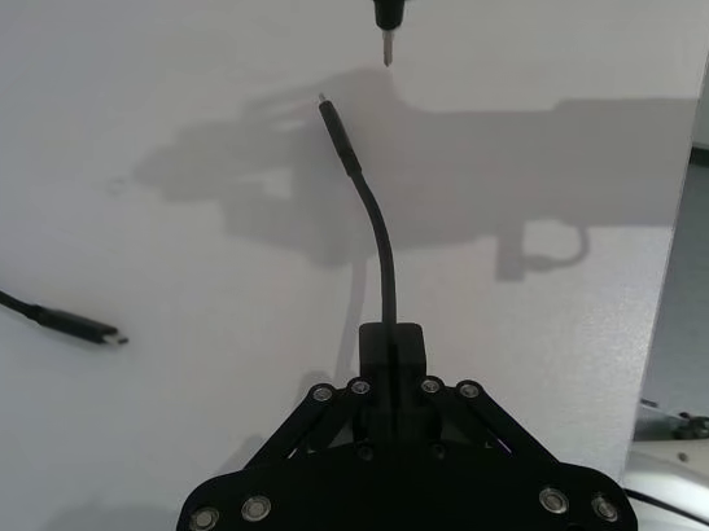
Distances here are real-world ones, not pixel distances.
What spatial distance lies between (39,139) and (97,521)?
184 mm

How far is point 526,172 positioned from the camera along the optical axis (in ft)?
0.761

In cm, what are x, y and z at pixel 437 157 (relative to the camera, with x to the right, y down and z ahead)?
(3.9, -5.0, 23.8)

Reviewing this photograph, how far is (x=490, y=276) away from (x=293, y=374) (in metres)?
0.092

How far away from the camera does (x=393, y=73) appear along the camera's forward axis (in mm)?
258

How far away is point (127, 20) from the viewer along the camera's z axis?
0.280 m

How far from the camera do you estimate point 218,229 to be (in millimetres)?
234

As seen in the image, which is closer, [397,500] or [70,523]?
[397,500]

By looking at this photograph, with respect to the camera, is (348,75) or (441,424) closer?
(441,424)

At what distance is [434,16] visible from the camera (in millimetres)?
266

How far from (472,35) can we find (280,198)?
0.131m

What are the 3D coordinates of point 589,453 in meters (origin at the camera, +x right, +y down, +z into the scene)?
(0.090, 0.072, 0.188)

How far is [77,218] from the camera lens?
24.2cm

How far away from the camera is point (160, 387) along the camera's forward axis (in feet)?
0.688

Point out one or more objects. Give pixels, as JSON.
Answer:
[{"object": "data cable", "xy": [380, 231]}, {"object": "free plug", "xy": [336, 124]}]

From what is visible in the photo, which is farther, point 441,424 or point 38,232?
point 38,232

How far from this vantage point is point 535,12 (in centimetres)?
26.4

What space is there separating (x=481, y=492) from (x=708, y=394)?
1026mm
